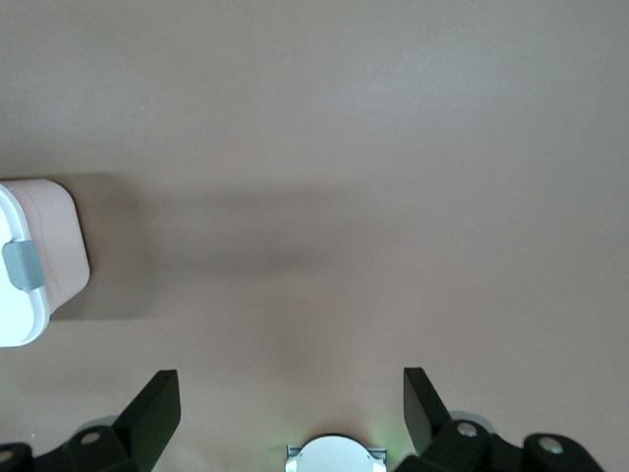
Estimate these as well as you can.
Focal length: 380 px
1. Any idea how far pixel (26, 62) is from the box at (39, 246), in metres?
Roughly 0.286 m.
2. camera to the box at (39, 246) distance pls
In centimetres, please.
Roughly 51.4 cm.
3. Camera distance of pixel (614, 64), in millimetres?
Roughly 497 mm.
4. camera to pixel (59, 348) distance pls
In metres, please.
Roughly 0.701 m.
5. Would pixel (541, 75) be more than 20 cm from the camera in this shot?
Yes.
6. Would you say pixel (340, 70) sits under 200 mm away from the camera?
No.
